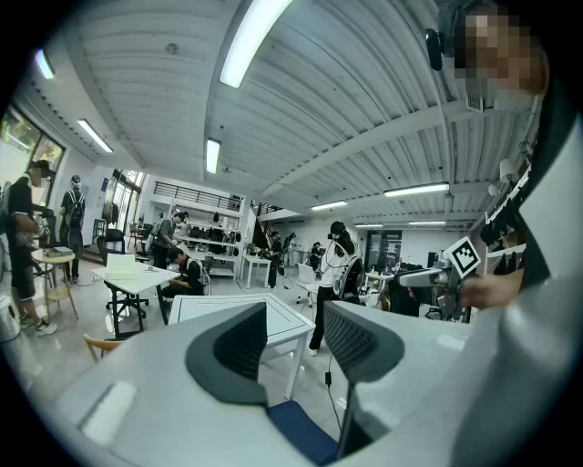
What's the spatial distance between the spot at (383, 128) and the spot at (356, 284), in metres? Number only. 1.886
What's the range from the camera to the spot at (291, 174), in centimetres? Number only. 277.6
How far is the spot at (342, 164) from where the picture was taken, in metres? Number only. 2.235
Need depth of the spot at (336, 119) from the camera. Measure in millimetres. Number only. 1353
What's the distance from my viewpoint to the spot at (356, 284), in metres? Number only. 1.360
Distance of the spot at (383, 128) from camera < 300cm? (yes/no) yes
